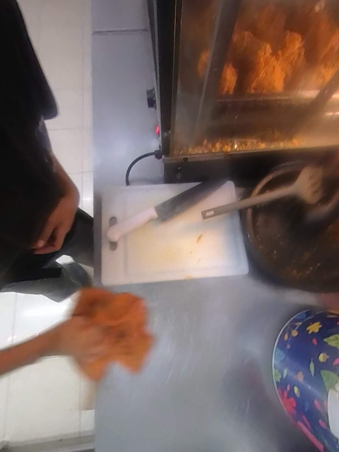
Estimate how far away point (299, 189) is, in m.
0.42
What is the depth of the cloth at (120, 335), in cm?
41.2
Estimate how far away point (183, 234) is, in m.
0.48
